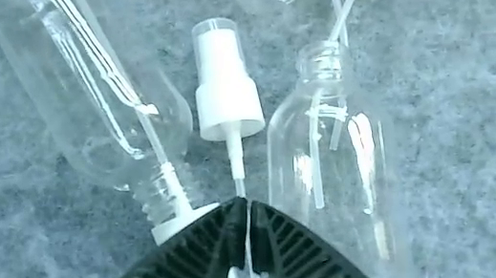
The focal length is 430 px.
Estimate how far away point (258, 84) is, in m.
0.166
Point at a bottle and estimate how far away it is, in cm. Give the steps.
Position in the image: (331, 177)
Edge pixels: (270, 193), (391, 173)
Size in pixels = √((391 − 270)² + (193 − 173)²) = 123 px
True size ≈ 4.5 cm
Distance = focal length × true size / size in pixels = 430 × 4.5 / 123 = 15.7 cm
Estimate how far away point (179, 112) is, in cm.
16.1
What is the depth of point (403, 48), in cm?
17.3
